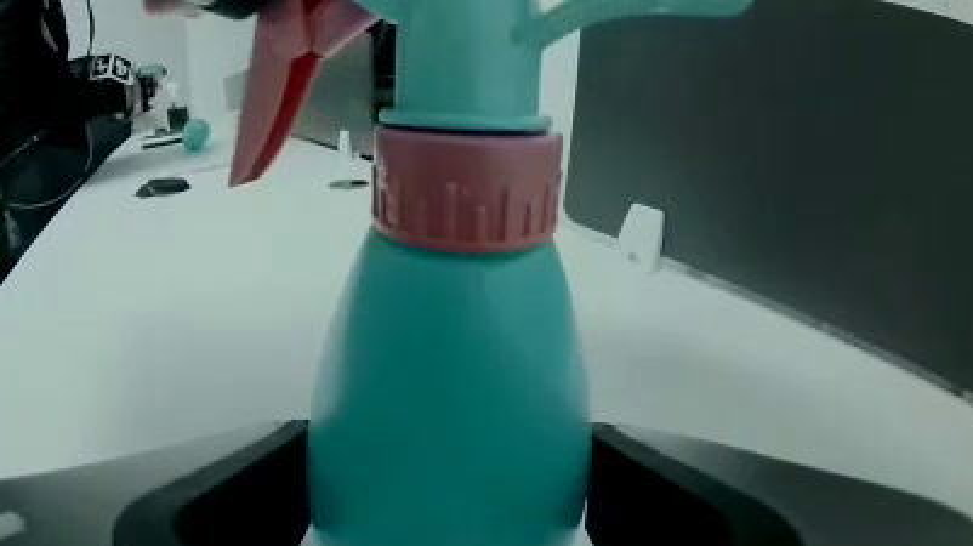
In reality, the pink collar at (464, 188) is 2.3 cm wide.
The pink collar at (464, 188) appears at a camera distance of 6.7 cm.
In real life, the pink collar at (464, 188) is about 3.9 cm long.
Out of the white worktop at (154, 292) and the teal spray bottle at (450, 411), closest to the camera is the teal spray bottle.
